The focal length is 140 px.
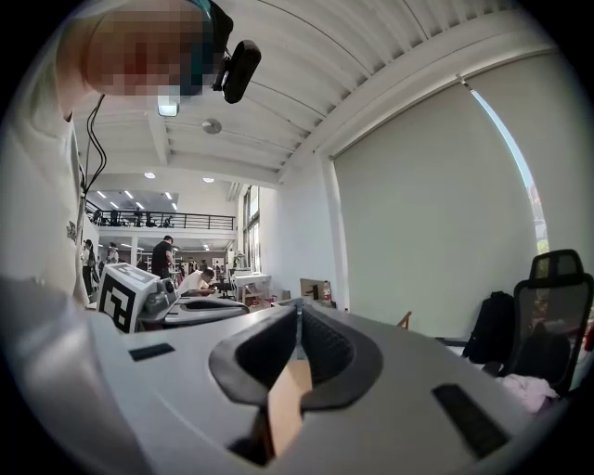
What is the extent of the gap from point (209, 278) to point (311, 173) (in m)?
2.52

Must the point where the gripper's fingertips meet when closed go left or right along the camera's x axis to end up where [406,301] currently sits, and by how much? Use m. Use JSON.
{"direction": "right", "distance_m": 0.991}

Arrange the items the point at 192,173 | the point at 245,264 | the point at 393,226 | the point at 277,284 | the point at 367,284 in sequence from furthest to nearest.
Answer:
the point at 245,264
the point at 277,284
the point at 192,173
the point at 367,284
the point at 393,226

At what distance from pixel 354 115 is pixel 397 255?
1593 mm

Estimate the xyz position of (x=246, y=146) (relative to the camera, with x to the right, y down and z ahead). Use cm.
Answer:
(-83.4, -142.4, 189.9)

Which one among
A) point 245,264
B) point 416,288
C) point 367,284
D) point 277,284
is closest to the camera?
point 416,288

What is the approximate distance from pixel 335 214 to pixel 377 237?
569 mm

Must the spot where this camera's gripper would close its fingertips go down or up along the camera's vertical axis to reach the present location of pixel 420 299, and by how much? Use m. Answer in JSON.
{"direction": "down", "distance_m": 0.492}

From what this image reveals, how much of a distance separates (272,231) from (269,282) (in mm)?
1088

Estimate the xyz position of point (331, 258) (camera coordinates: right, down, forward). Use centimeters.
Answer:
(36.7, 24.7, 156.8)

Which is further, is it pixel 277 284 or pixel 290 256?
pixel 277 284

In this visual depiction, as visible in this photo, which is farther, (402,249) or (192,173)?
(192,173)

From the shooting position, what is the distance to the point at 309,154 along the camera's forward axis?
1971 mm

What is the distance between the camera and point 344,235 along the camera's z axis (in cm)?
169.8

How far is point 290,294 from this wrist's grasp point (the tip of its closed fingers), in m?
2.40

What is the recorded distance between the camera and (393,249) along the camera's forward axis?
3.913 feet

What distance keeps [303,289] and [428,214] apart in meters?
1.72

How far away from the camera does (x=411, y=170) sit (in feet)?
3.37

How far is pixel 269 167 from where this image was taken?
2.53 m

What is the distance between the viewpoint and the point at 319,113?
145.9 cm

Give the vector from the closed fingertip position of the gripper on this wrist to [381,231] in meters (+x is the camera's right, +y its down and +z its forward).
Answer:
(0.839, -0.107, 1.195)

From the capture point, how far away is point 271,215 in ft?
10.21

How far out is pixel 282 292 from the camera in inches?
100.16

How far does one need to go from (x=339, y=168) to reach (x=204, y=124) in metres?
1.69

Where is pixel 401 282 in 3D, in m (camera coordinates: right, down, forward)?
(0.947, 0.426, 1.106)

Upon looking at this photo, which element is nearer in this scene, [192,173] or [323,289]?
[323,289]

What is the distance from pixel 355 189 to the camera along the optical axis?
5.153 feet
